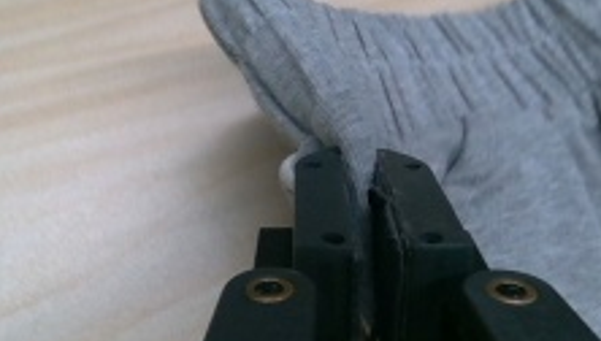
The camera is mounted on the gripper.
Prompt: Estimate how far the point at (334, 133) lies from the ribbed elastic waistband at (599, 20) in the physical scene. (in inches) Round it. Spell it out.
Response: five inches

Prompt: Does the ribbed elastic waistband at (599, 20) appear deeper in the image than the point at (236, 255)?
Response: yes

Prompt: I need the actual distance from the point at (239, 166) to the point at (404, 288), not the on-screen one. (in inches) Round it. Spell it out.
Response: three inches

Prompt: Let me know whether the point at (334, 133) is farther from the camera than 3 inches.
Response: yes

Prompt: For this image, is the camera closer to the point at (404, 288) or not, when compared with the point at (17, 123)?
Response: yes

